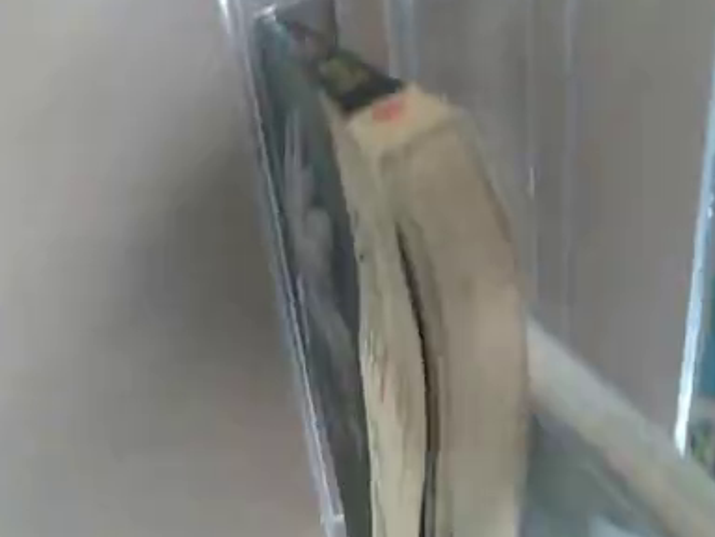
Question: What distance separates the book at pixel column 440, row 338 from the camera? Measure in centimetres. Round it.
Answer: 10 centimetres

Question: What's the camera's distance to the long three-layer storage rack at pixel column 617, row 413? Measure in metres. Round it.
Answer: 0.17 metres

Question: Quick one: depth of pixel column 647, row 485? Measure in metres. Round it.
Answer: 0.15 metres

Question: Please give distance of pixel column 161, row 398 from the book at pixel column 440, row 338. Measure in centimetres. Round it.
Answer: 28 centimetres

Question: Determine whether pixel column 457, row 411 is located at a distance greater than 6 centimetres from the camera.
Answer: yes

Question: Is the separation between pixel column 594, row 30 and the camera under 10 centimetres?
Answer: no

